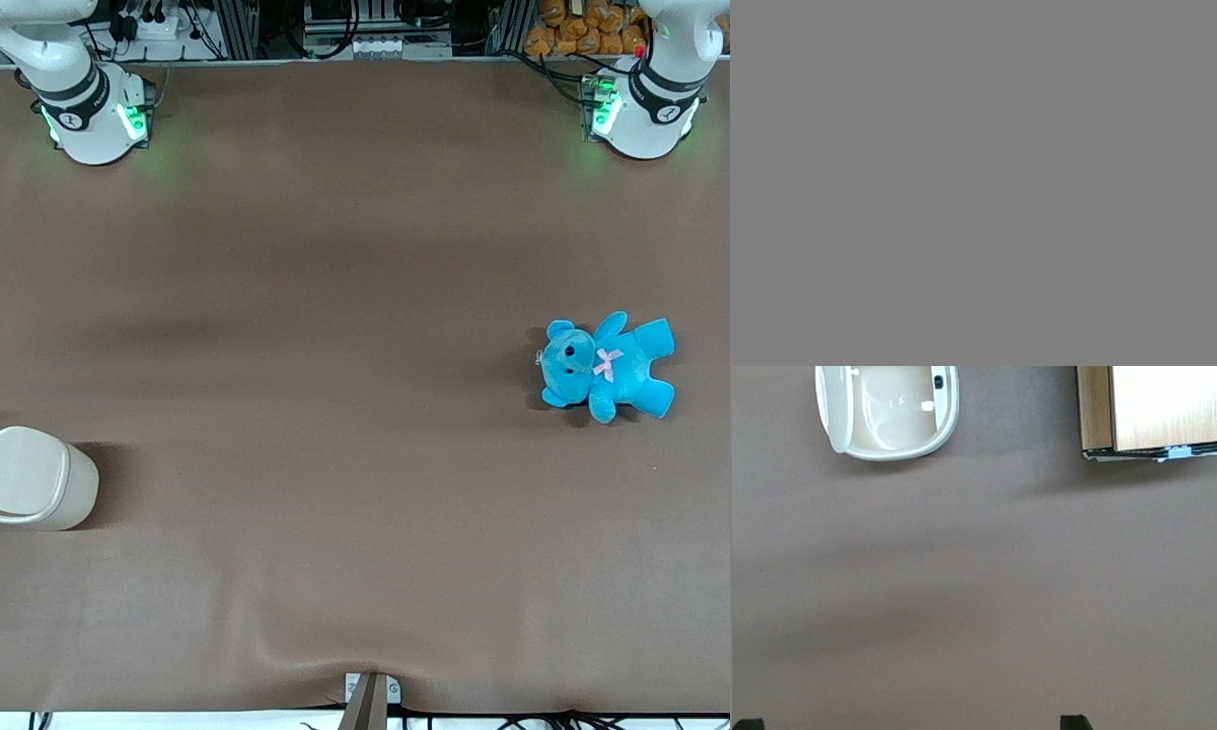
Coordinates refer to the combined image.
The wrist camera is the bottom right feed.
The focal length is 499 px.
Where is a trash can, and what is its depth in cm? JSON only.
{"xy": [899, 405], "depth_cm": 59.0}
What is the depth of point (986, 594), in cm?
62.6
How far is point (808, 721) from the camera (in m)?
0.673
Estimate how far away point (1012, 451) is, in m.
0.594
